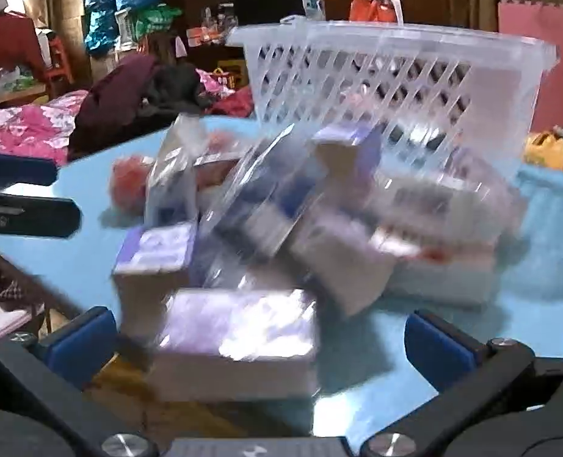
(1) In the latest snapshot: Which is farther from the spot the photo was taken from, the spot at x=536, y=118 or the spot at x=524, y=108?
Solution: the spot at x=536, y=118
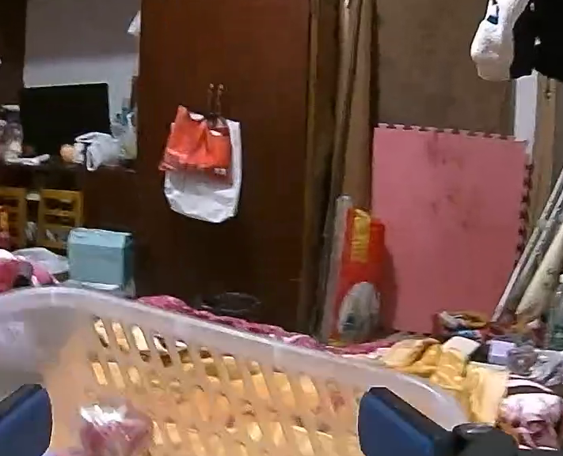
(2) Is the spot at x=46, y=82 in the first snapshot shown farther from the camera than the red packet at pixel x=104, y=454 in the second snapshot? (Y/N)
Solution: Y
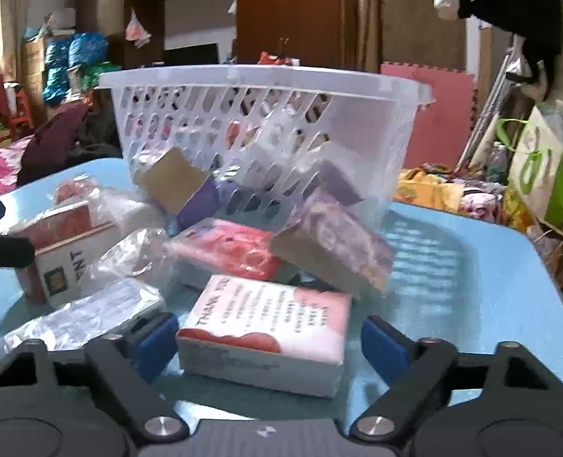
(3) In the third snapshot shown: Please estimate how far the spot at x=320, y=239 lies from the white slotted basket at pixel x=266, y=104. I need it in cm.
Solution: 9.7 centimeters
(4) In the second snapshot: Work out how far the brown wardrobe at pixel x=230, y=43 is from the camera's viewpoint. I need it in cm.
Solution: 239.6 centimeters
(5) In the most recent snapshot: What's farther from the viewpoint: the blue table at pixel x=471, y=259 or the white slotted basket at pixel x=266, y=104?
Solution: the blue table
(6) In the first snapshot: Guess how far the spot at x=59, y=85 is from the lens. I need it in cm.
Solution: 317.2 centimeters
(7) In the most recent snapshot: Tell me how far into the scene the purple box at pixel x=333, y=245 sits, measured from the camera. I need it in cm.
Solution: 18.7 centimeters
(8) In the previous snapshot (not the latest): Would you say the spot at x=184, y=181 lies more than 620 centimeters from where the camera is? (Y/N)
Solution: N
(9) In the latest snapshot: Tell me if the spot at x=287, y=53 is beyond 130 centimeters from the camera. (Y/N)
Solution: Y
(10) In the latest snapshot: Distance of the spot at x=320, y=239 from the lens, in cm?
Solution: 18.5 centimeters
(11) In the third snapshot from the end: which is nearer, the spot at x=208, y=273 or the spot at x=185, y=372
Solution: the spot at x=185, y=372
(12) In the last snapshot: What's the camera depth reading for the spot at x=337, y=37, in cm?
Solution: 214.6 centimeters
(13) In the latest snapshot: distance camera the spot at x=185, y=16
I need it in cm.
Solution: 293.5 centimeters
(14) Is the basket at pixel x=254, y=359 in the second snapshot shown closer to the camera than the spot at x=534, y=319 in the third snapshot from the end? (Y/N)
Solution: N
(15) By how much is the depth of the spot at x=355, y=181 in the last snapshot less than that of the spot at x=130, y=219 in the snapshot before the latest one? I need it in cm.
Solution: 239.9 centimeters
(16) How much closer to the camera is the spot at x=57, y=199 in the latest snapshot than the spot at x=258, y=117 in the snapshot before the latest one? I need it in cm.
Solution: 214.9 centimeters
